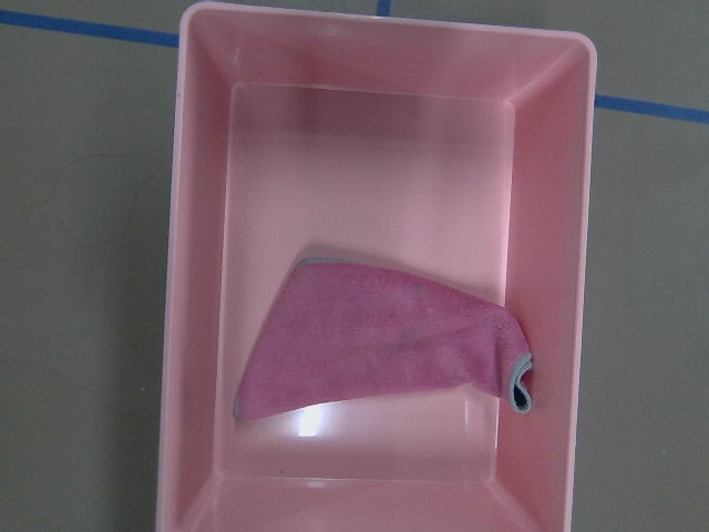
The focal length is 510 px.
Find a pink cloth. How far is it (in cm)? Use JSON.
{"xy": [377, 344], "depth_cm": 38.4}
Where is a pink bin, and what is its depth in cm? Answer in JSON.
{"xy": [199, 276], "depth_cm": 33.8}
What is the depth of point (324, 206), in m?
0.397
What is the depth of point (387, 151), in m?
0.399
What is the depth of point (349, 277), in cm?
38.1
